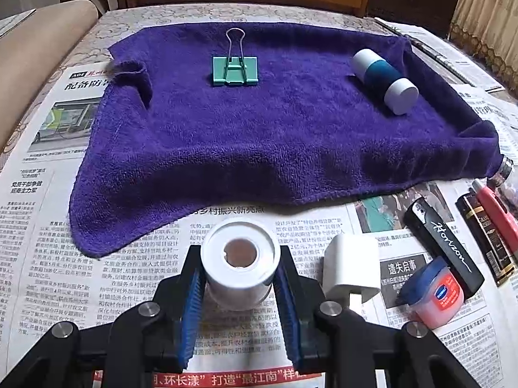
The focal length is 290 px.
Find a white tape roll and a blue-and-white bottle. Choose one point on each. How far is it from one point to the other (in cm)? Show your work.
White tape roll: pixel (240, 254), depth ~ 10.7 cm
Blue-and-white bottle: pixel (384, 82), depth ~ 24.0 cm
Offset across the image ~ 18.5 cm
Depth offset = 24.0 - 10.7 = 13.3 cm
Straight-line distance = sqrt(offset across the image**2 + depth offset**2) = sqrt(18.5**2 + 13.3**2) = 22.8 cm
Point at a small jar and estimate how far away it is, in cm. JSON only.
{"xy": [433, 292], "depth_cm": 12.3}
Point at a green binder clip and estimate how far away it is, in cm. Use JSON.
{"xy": [234, 71], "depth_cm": 25.2}
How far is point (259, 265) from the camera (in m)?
0.10
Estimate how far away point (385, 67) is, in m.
0.24
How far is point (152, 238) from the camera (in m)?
0.16
